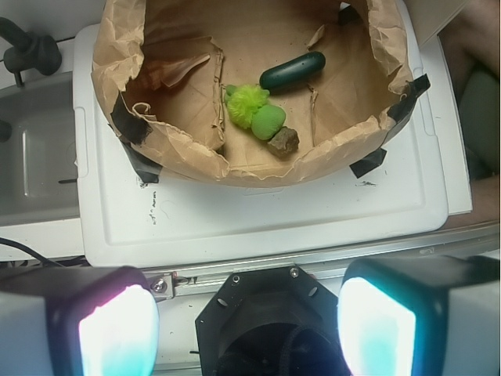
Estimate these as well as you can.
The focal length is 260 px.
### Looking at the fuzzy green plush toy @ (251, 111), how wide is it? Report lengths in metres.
about 0.043 m

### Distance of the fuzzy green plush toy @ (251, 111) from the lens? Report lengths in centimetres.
about 25.4 cm

